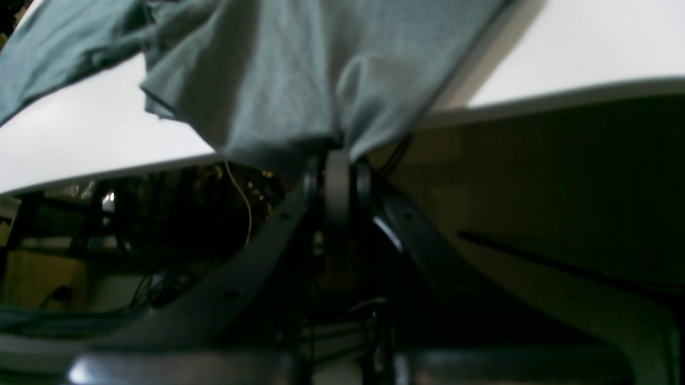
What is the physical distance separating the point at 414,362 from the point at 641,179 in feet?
2.772

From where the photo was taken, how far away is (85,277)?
46.54 inches

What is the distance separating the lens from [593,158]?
0.654m

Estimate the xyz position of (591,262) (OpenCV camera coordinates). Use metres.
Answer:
(0.514, 0.144, 0.603)

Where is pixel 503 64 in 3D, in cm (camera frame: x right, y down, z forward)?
(5.0, -4.0, 9.1)

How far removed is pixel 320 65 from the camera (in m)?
0.111

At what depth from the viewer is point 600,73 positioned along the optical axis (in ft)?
0.259

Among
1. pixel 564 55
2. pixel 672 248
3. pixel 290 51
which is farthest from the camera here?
pixel 672 248

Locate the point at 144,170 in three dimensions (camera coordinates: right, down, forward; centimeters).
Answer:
(-10.4, -1.2, 15.3)

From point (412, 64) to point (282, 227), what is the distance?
2.71 inches

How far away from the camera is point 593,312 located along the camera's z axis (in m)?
0.579

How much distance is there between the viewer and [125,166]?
0.504 ft

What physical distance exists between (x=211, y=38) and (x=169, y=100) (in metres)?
0.034

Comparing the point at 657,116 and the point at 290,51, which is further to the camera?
the point at 657,116

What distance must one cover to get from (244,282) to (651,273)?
811mm

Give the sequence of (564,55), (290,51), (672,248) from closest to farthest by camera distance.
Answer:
(564,55)
(290,51)
(672,248)

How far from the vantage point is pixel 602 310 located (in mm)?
575

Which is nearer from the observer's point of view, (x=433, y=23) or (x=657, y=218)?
(x=433, y=23)

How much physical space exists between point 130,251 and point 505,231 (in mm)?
951

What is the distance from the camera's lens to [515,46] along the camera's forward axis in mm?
91

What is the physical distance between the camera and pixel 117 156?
0.160 m

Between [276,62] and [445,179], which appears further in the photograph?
[445,179]

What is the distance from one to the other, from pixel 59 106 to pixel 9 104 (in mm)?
96
